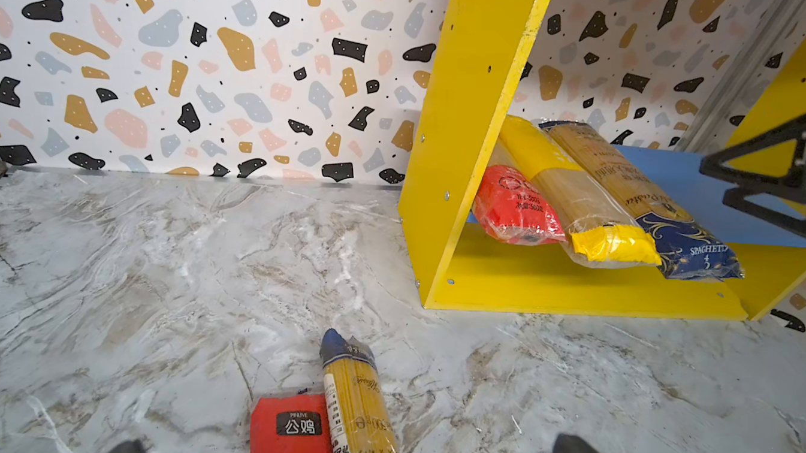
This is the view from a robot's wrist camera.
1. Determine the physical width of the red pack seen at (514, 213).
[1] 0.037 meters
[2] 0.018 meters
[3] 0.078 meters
3
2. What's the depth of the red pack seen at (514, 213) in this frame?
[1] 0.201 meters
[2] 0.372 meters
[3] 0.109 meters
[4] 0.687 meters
2
